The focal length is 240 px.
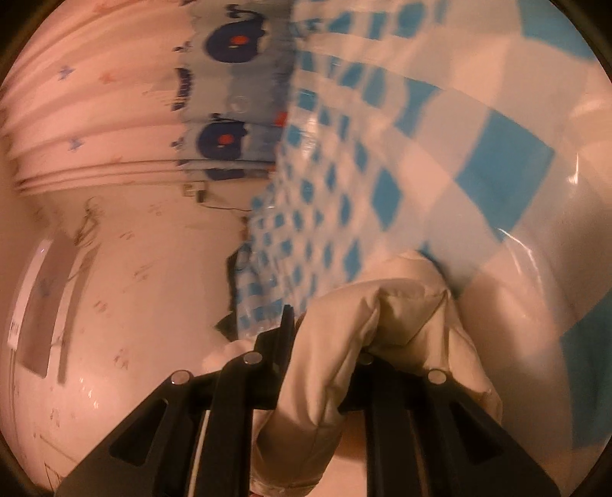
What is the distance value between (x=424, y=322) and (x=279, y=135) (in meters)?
0.981

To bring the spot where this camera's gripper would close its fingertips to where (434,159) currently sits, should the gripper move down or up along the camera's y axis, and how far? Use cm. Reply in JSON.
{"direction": "up", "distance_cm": 10.3}

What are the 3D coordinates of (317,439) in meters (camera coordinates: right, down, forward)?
(0.004, 0.062, 0.062)

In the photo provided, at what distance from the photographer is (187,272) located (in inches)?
47.64

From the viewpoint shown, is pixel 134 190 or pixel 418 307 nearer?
pixel 418 307

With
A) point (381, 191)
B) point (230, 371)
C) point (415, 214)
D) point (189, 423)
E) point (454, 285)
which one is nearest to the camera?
point (189, 423)

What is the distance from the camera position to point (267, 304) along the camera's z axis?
0.854 meters

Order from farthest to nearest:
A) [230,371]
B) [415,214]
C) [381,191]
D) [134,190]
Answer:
[134,190] > [381,191] > [415,214] > [230,371]

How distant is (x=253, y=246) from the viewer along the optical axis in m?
0.978

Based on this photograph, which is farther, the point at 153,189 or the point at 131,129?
the point at 153,189

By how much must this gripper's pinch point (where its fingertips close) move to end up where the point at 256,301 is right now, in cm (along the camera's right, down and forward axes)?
(-18.8, 13.7, 73.2)

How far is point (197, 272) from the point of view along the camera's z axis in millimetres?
1226

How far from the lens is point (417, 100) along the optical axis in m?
0.145

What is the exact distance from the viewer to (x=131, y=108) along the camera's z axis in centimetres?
64.2

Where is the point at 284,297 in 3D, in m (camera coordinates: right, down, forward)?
(-0.077, 0.141, 0.789)

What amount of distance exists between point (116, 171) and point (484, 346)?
54.13 inches

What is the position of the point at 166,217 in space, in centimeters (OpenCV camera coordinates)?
(-90.5, -24.7, 131.9)

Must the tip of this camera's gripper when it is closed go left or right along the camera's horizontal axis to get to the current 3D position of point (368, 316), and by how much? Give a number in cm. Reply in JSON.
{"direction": "right", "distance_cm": 2.1}

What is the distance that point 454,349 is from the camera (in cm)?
7.8

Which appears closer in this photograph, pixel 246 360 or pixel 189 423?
pixel 189 423

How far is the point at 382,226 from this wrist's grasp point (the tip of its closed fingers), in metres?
0.150

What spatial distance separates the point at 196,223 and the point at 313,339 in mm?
1495

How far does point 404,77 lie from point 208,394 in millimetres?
266

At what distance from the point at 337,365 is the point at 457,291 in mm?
92

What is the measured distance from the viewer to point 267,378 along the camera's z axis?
3.04 inches

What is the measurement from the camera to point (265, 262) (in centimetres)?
92.6

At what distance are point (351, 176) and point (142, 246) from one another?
1426mm
